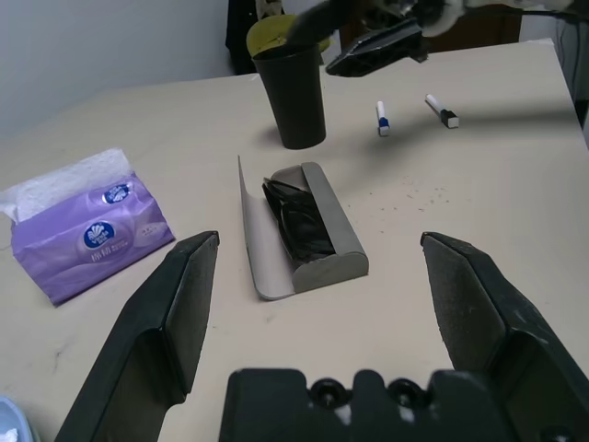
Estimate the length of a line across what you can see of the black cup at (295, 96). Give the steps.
Physical size: about 13.1 cm
Endpoints: (283, 45), (308, 146)
Apparent size = sqrt((308 - 283)^2 + (146 - 45)^2) = 104 px
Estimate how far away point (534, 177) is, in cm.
31.6
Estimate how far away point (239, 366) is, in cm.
22.8
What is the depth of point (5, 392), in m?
0.25
